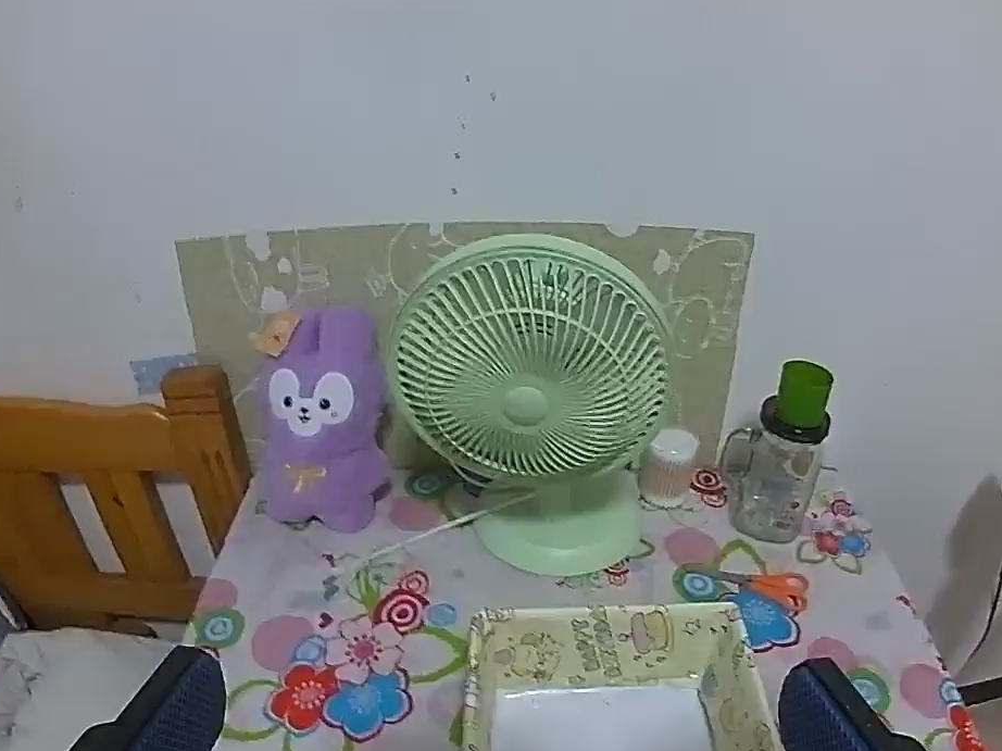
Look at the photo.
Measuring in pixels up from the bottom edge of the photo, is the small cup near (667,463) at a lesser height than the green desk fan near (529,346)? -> Yes
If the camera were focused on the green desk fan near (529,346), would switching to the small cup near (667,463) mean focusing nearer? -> No
